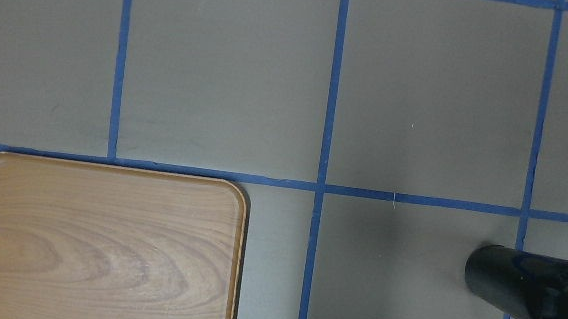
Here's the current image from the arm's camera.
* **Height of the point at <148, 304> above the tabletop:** 0 cm.
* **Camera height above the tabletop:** 54 cm.
